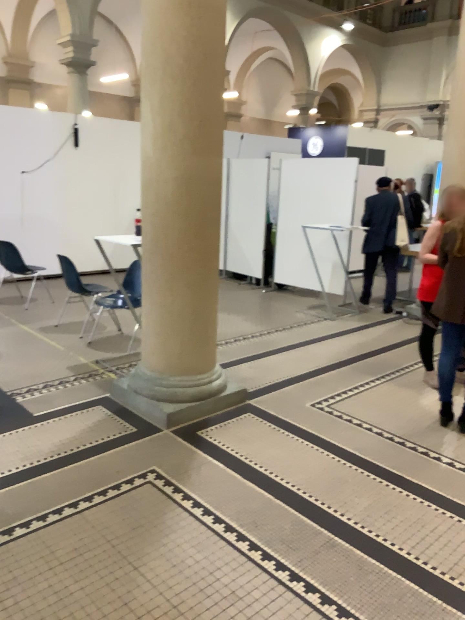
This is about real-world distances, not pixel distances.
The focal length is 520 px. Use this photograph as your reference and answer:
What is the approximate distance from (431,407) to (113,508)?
8.10 feet

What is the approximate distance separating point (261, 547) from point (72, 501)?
962mm

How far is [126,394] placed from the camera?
3600mm

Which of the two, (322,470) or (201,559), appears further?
(322,470)

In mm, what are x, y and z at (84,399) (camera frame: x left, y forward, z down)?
(1064, 3719, 654)

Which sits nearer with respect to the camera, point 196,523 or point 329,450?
point 196,523

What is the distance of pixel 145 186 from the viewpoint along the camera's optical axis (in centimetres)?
326

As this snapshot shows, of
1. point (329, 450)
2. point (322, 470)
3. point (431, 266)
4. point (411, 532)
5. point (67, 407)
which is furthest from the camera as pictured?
point (431, 266)

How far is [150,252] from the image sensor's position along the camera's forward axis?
3367 mm

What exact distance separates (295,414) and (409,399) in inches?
38.1

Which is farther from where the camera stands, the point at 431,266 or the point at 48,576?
the point at 431,266

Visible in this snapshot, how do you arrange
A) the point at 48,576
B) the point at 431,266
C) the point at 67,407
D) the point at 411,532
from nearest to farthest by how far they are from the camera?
the point at 48,576 → the point at 411,532 → the point at 67,407 → the point at 431,266

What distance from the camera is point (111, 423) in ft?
11.1

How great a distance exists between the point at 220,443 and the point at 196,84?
218 centimetres

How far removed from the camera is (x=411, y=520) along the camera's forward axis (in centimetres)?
254

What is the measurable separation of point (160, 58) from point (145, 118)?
351 mm

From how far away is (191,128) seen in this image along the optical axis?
10.4 ft

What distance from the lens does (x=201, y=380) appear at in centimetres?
362

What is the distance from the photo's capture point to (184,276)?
3387mm

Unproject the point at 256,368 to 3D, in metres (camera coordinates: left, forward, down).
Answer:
(-0.20, 4.45, 0.51)

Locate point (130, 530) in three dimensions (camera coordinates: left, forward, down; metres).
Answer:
(0.47, 2.38, 1.02)

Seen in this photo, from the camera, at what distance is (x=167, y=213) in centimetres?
327

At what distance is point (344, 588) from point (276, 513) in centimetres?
52
